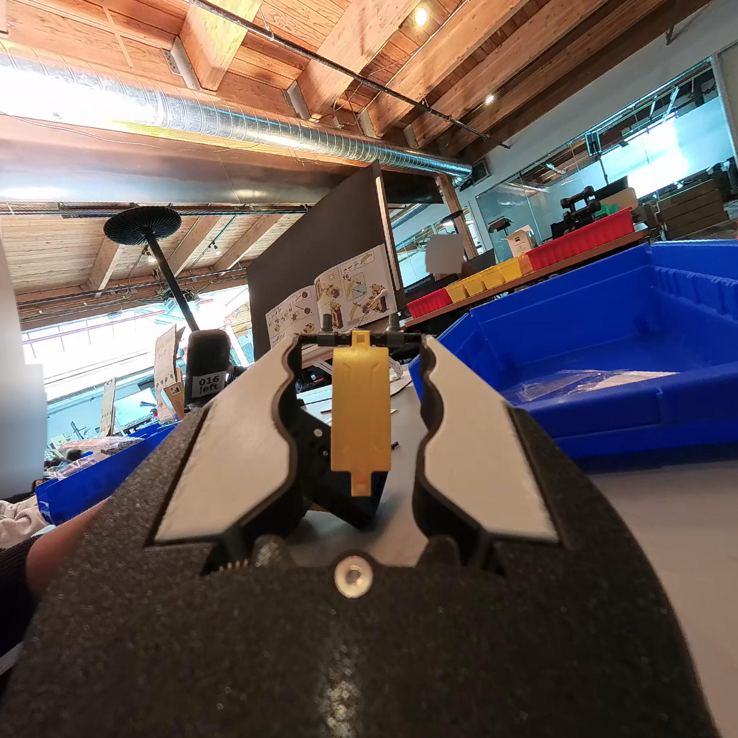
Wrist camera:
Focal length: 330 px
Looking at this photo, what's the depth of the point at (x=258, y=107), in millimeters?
3188 millimeters
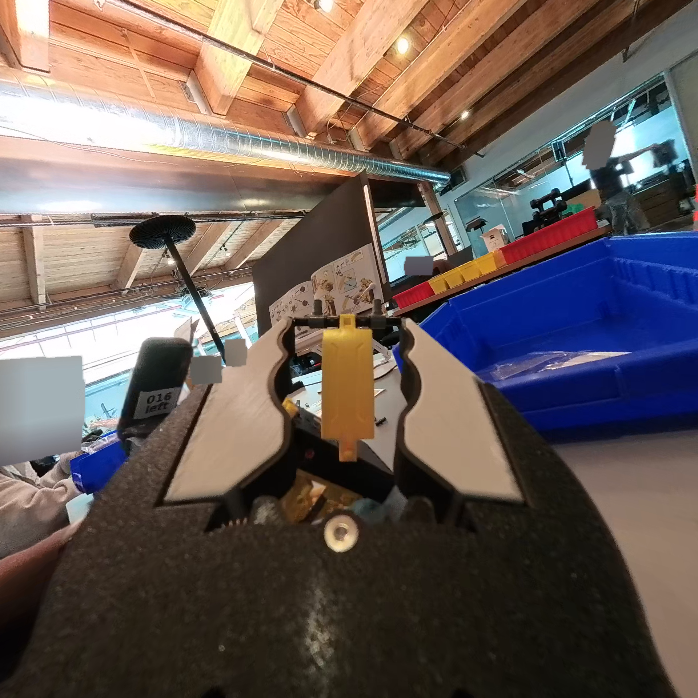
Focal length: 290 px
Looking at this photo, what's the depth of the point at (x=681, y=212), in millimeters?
4752 millimeters
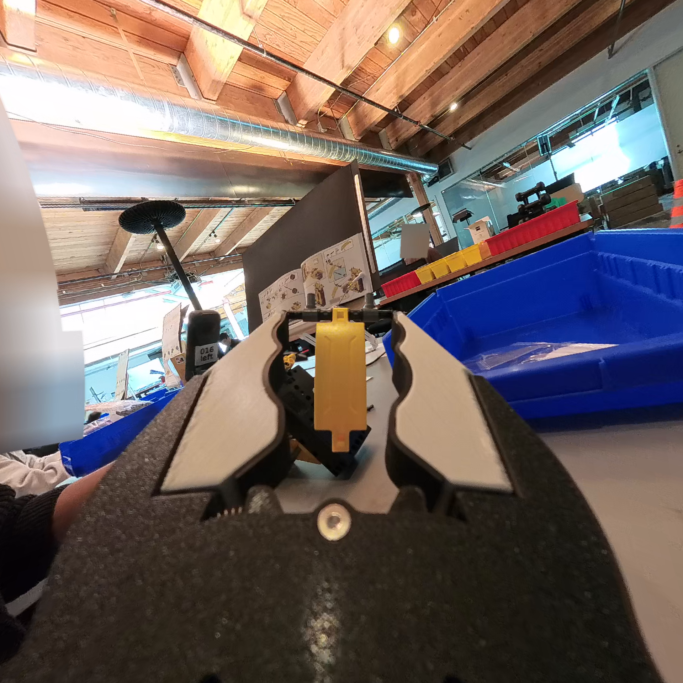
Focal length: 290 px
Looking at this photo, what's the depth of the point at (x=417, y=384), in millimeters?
89 millimeters
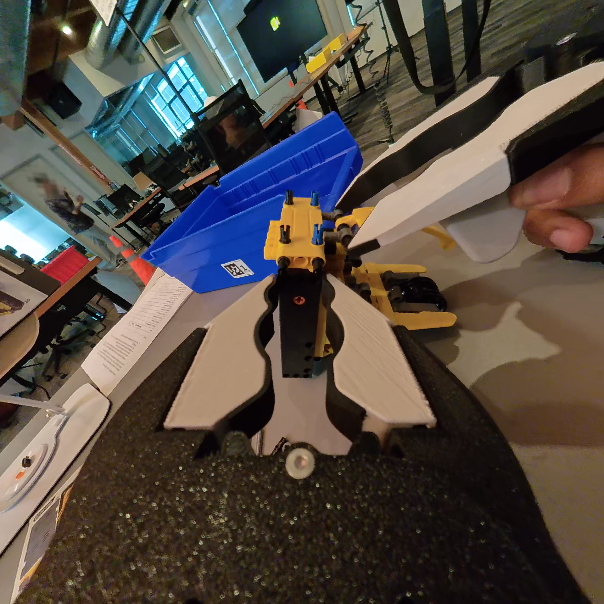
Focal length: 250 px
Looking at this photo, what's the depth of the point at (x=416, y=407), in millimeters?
67 millimeters
